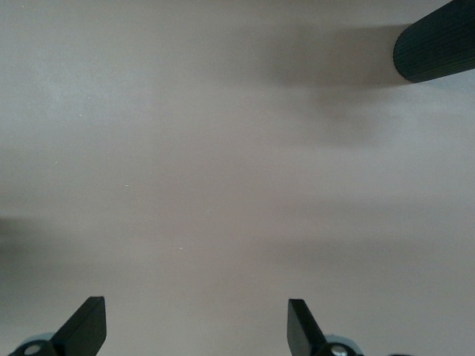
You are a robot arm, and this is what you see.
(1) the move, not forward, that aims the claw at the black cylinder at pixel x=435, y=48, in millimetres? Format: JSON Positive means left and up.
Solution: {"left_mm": -292, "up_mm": 219}
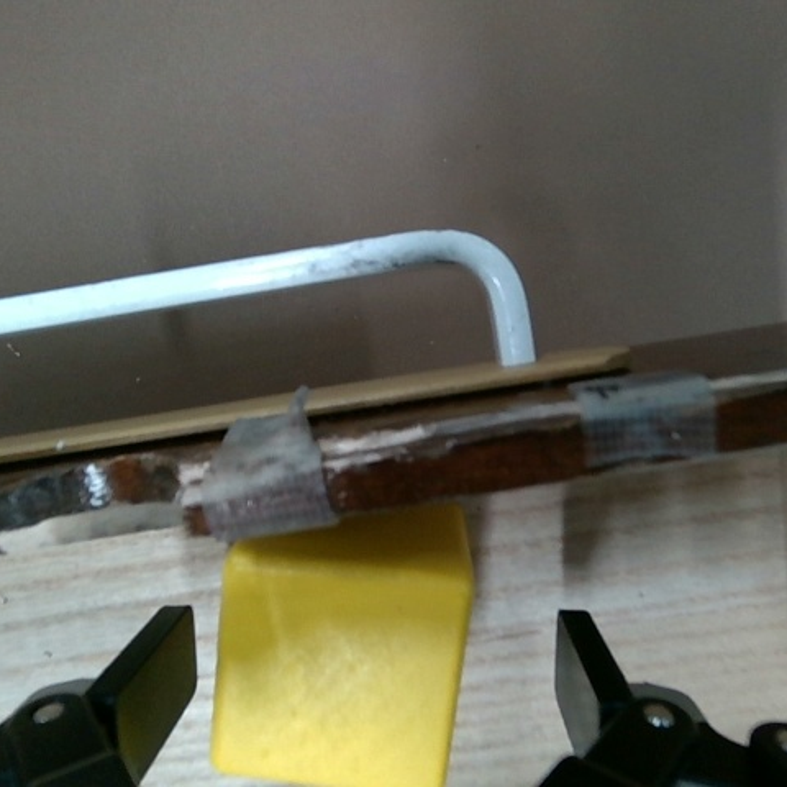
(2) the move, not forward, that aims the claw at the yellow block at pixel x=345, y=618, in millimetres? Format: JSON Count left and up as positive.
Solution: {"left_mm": 6, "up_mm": 17}
